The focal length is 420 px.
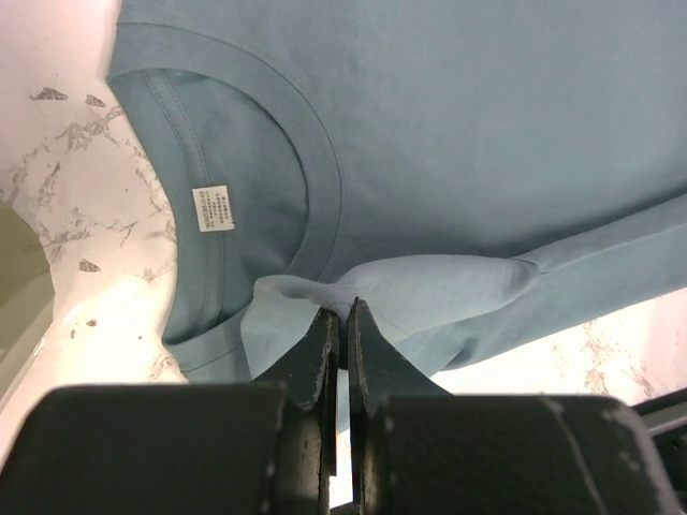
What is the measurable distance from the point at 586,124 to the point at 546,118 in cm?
4.3

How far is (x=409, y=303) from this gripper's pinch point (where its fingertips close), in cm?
12.4

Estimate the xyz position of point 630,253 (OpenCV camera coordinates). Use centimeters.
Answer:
(24.2, -0.5, 35.9)

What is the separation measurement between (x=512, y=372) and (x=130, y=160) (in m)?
0.335

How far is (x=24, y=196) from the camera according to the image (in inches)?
8.61

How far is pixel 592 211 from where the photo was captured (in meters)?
0.361

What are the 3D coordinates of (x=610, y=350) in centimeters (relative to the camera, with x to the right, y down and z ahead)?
(25.5, 8.9, 40.8)

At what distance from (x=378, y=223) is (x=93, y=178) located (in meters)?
0.173

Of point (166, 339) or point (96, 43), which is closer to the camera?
point (96, 43)

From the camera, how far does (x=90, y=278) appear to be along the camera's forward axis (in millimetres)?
238

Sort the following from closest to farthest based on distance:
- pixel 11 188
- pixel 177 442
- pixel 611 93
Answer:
pixel 177 442 < pixel 11 188 < pixel 611 93

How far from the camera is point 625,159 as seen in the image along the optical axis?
0.363 meters

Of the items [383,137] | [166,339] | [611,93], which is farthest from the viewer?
[611,93]

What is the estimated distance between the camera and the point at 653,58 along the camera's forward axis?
350 mm

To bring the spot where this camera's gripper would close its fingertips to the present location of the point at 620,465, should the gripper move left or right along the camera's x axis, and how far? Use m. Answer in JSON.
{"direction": "right", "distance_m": 0.021}

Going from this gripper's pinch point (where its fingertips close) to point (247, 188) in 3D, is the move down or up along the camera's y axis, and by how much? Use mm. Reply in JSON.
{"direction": "up", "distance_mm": 62}

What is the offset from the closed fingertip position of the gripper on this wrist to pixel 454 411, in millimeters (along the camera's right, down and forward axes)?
(10, -7, -117)

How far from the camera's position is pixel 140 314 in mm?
251

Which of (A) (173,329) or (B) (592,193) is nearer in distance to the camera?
(A) (173,329)

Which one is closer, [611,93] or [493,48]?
[493,48]

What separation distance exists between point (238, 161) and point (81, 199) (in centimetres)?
8.8

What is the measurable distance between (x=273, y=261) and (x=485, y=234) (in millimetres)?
166

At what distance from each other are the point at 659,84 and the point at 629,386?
29.3 centimetres

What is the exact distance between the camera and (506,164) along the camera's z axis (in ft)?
1.051

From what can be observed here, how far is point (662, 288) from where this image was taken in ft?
1.290

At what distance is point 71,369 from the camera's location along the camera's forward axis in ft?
0.799

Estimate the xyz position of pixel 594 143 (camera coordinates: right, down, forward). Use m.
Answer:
(0.203, -0.097, 0.347)
